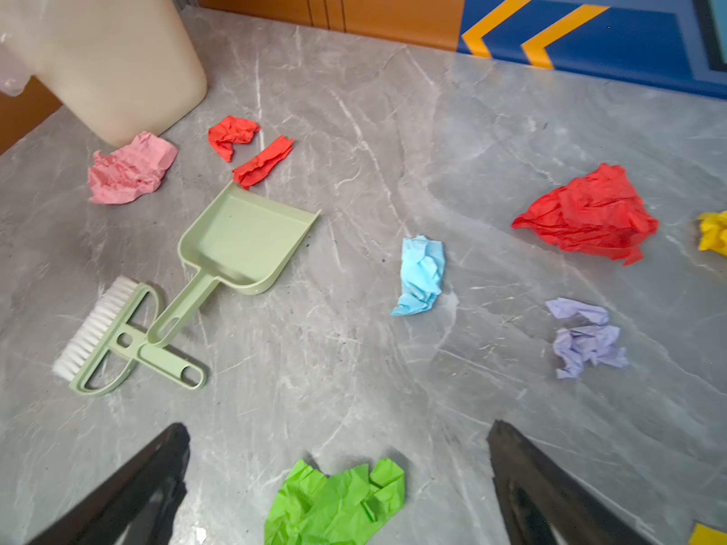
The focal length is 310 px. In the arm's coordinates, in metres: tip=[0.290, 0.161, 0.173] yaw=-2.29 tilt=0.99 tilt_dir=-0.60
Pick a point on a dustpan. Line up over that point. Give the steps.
Dustpan: pixel (237, 245)
Going straight down, the gripper lands at: (372, 443)
Error right in the picture ≈ -0.139 m
Error up in the picture ≈ 0.184 m
Picture right, in the arm's axes = (cos(yaw), sin(yaw)) = (cos(-2.29), sin(-2.29)) = (-0.659, -0.752)
Picture up, in the arm's axes = (-sin(yaw), cos(yaw)) = (0.752, -0.659)
Move = error right × picture right + error up × picture up = -0.139 × (-0.659, -0.752) + 0.184 × (0.752, -0.659) = (0.230, -0.017) m
New position = tip + move = (0.290, 0.161) + (0.230, -0.017) = (0.520, 0.144) m
Length of the move = √(0.230² + (-0.017)²) = 0.231 m
Lined up to begin with (within 0.02 m)? 0.231 ≥ 0.02, so no
